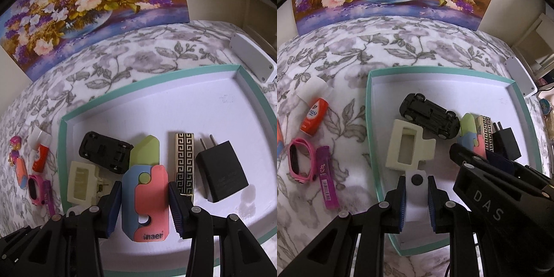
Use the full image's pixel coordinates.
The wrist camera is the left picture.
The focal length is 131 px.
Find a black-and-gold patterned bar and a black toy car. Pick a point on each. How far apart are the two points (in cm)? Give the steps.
Black-and-gold patterned bar: at (184, 164), depth ≈ 12.4 cm
Black toy car: at (105, 154), depth ≈ 13.9 cm
Difference across the image ≈ 8.3 cm
Depth difference = 13.9 - 12.4 = 1.5 cm
Straight-line distance = √(difference across the image² + depth difference²) = √(8.3² + 1.5²) = 8.4 cm
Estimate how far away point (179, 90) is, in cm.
16.3
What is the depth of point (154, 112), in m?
0.163
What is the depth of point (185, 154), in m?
0.127
